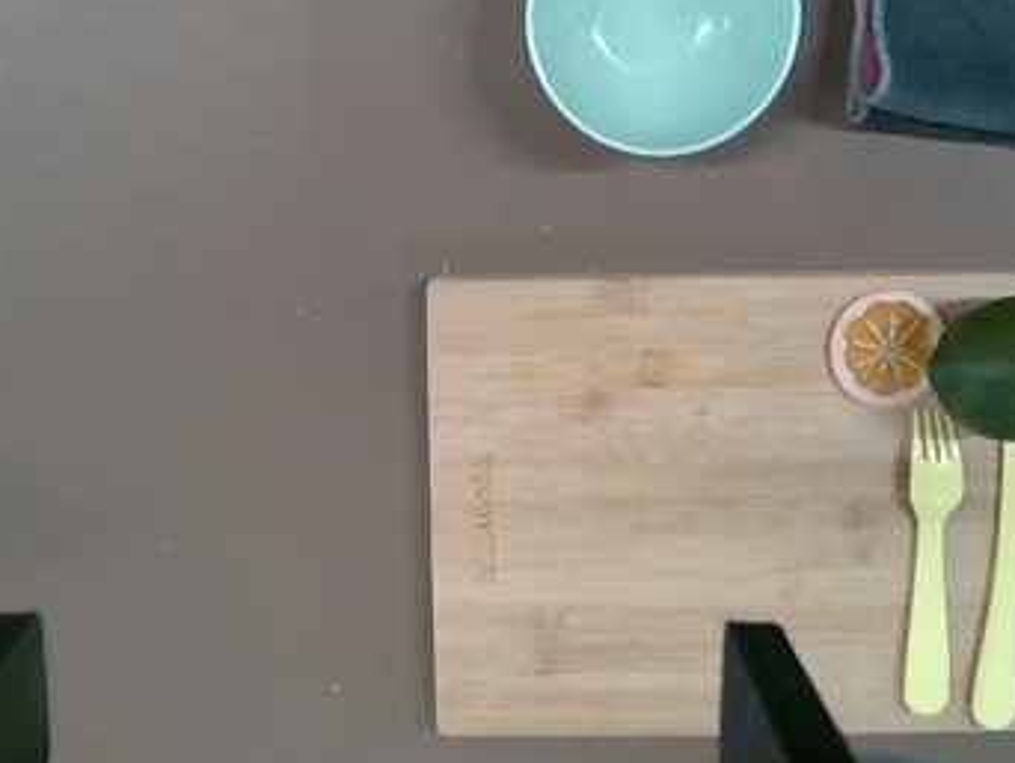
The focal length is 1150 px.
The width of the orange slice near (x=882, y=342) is five centimetres.
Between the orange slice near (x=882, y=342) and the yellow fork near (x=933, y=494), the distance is eight centimetres.
